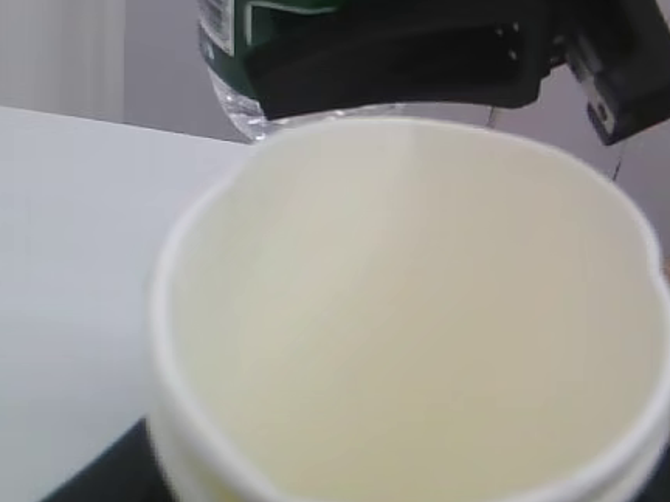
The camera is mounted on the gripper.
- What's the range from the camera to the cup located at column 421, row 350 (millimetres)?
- 137 millimetres
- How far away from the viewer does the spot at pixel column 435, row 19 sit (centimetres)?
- 17.5 centimetres
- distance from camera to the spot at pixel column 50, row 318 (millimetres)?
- 333 millimetres
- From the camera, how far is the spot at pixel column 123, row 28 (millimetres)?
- 1498 millimetres
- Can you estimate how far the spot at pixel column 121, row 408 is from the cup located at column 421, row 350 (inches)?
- 7.4 inches
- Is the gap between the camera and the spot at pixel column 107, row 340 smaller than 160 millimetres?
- no
